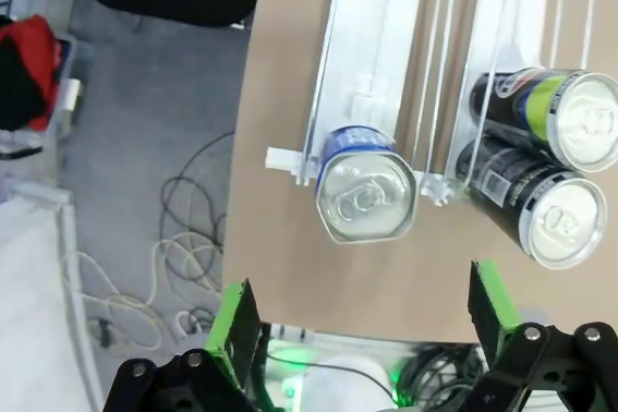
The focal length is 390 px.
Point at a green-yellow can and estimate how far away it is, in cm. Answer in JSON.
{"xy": [561, 112], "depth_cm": 18.4}
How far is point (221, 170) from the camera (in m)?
1.246
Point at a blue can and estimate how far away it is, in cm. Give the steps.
Location: (365, 189)
Endpoints: (317, 184), (415, 184)
Size in the image = 415 - 317 = 98 px
True size ~ 4.7 cm
Distance = focal length * true size / size in the image = 390 * 4.7 / 98 = 18.7 cm
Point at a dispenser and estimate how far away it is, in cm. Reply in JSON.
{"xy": [376, 20], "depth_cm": 30.3}
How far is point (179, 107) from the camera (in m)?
1.200
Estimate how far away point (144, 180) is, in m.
1.239
